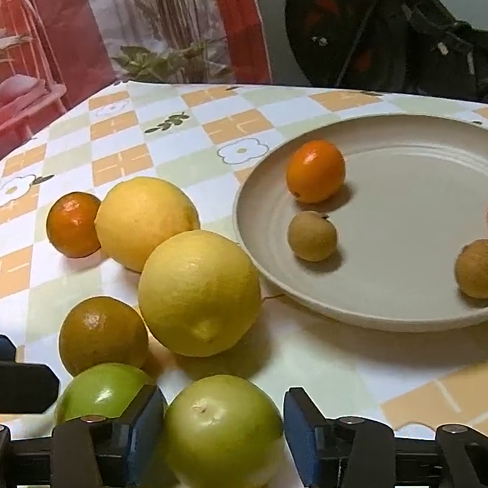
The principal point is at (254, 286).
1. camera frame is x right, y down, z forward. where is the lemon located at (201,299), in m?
[-0.010, 0.004, 0.195]
